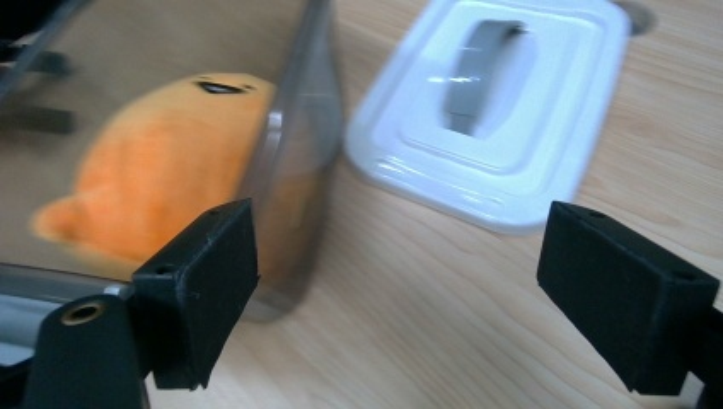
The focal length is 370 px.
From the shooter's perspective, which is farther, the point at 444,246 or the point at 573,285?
the point at 444,246

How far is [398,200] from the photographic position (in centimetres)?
26.7

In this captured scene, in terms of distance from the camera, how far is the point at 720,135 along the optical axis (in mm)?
253

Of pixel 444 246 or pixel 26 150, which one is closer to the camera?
pixel 444 246

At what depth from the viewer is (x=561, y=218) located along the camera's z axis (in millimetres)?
90

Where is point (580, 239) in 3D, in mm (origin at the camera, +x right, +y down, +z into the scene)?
(50, 8, 83)

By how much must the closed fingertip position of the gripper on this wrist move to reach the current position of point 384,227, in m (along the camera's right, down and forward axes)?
(0.008, 0.010, 0.146)

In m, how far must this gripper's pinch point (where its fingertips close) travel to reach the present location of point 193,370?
0.065

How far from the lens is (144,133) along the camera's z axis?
17.1cm

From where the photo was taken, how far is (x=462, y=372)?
0.208 meters

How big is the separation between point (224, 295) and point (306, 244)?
18.3 centimetres

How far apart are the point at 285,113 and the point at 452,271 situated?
0.145m

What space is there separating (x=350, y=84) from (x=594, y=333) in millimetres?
291

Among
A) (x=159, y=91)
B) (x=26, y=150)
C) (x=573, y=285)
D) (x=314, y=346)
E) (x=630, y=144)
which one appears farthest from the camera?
(x=26, y=150)

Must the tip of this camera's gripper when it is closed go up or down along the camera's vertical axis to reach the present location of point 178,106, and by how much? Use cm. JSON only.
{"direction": "up", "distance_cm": 5.6}

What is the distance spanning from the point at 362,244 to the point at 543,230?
4.68 inches

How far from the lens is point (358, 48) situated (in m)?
0.352

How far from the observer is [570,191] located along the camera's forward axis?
24.2 cm

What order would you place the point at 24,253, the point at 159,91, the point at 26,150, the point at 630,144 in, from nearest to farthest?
the point at 159,91, the point at 630,144, the point at 24,253, the point at 26,150

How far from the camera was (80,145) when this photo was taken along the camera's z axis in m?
0.346

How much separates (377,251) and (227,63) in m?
0.255

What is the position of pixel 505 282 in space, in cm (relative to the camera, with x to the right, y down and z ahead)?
(8.9, 4.8, 22.8)

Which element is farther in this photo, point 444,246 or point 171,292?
point 444,246

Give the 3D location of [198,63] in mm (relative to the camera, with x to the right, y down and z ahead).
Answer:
(-166, -144, 378)

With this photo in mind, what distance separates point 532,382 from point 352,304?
111 millimetres

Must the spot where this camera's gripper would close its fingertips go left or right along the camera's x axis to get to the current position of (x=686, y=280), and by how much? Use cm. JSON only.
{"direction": "right", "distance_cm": 4.6}

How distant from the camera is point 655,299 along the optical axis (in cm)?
6.4
